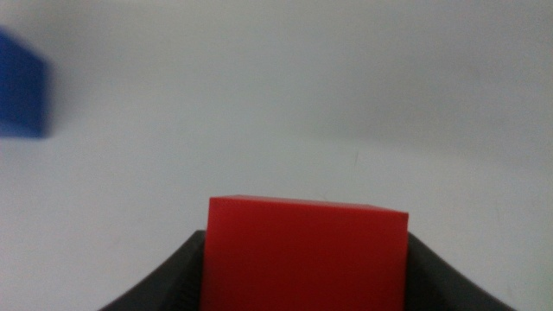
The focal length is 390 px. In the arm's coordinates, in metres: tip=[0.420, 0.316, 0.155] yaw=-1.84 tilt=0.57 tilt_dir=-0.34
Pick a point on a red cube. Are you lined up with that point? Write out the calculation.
Red cube: pixel (304, 250)
Going straight down, the gripper lands at: (298, 258)
Offset right in the image ≈ -0.001 m
Offset up in the image ≈ 0.004 m
Image right, in the arm's axes = (cos(yaw), sin(yaw)) = (cos(-1.84), sin(-1.84)) = (-0.266, -0.964)
Image up, in the arm's axes = (-sin(yaw), cos(yaw)) = (0.964, -0.266)
Move = offset right * image right + offset up * image up = -0.001 * (-0.266, -0.964) + 0.004 * (0.964, -0.266) = (0.004, 0.000) m
Target = tip + move = (0.420, 0.316) + (0.004, 0.000) = (0.424, 0.316) m
Length of the move = sqrt(0.004^2 + 0.000^2) = 0.004 m
Lined up (within 0.02 m)? 0.004 < 0.02, so yes
